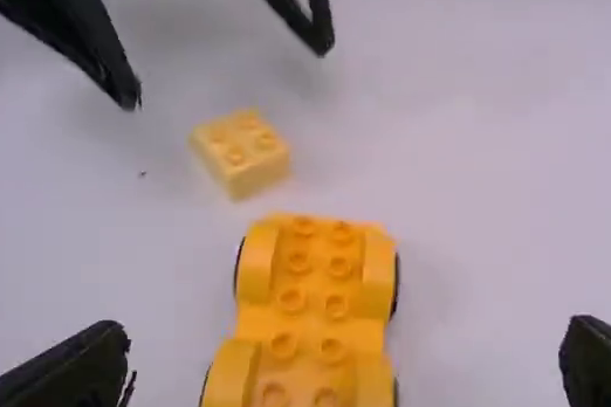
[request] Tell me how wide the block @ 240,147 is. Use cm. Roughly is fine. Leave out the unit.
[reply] 4
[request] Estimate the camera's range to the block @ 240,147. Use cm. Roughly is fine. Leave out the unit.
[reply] 21
